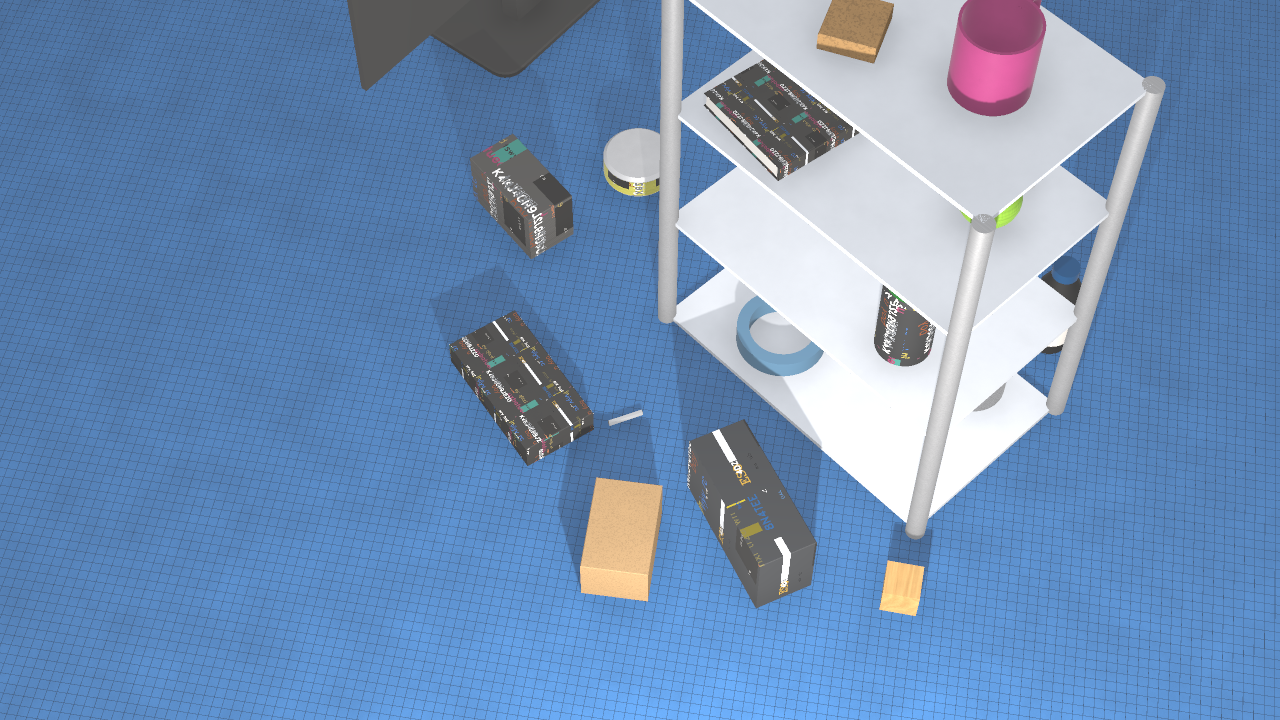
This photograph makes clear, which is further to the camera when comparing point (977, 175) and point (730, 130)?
point (730, 130)

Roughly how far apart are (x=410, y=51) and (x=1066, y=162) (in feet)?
2.679

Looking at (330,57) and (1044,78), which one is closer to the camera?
(1044,78)

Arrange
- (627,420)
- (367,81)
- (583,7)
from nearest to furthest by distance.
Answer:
(627,420), (367,81), (583,7)

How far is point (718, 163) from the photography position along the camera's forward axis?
8.417 ft

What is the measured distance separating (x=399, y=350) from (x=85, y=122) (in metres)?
0.536

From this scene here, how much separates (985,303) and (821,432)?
39.2 cm

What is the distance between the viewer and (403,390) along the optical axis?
2.381 metres

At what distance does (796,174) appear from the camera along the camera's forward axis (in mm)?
2085

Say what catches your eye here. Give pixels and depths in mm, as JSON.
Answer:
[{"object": "can", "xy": [633, 162], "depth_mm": 2521}]

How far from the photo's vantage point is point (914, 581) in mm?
2201

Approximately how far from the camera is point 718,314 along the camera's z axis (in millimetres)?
2433

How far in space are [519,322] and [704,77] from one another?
1.508 ft

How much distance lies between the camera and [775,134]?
208.9cm

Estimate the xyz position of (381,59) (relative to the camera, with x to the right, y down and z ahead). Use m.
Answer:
(-0.311, -0.362, 2.518)

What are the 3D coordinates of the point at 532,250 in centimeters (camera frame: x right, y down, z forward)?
(-12.7, -12.9, 247.1)

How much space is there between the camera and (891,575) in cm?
220.5

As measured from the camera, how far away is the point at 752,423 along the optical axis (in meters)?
2.356
